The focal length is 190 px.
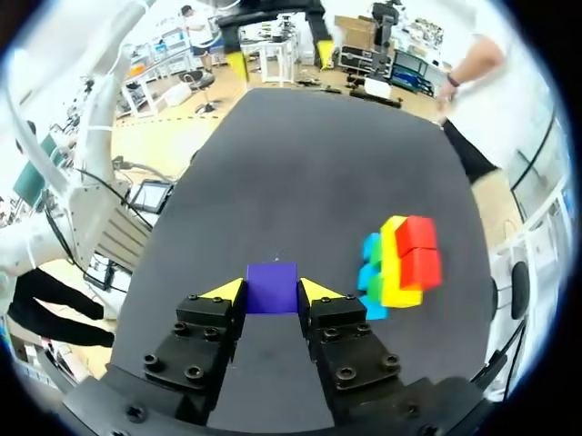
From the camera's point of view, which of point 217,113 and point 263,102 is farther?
point 217,113

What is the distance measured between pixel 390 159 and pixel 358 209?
6.42 inches

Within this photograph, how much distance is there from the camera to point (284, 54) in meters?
1.951

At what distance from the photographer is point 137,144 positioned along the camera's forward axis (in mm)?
1760

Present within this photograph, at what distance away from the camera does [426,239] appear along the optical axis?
130mm

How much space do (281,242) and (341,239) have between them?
8.5cm

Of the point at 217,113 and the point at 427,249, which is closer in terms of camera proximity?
the point at 427,249

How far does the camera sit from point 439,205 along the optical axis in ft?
0.919

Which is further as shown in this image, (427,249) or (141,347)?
(141,347)

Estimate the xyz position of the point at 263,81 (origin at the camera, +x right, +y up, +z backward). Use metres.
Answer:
(-0.223, 1.911, -2.340)

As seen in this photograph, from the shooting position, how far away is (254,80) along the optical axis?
2.413 metres

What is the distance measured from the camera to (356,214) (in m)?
0.281

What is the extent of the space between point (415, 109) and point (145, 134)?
370.5 centimetres

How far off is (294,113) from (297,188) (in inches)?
9.42

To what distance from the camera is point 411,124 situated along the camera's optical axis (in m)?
0.423

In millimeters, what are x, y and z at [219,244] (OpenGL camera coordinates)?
(-84, -48, -265)

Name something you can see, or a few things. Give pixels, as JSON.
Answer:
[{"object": "purple cube", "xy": [271, 284]}]

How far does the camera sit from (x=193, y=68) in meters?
3.099
